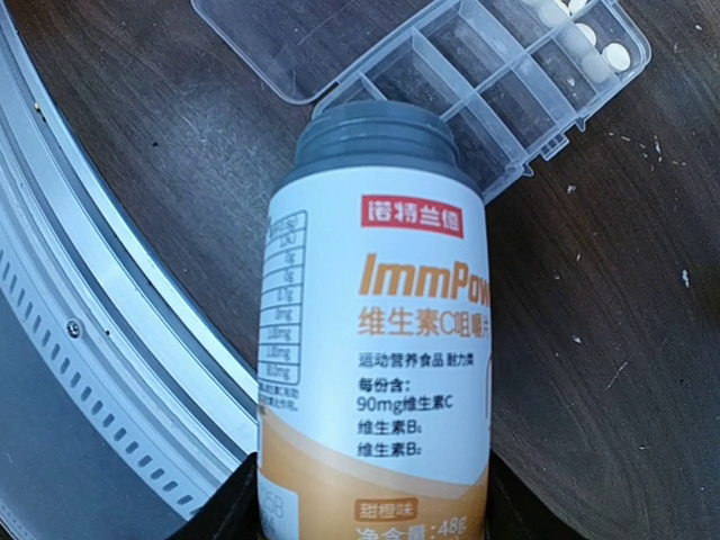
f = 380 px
Estimate depth: pixel 694,333.
13.8 centimeters
Please determine whether pixel 181,312 is closer to the camera than pixel 563,258.
no
Estimate the camera's range to pixel 239,120.
14.5 centimeters
Pixel 102,174 from pixel 239,120, distance?
8.2 centimeters
How far from the camera would you say pixel 615,87 is?
11.5 centimeters
Estimate how far from the lens pixel 87,176 is.
15.8 centimeters
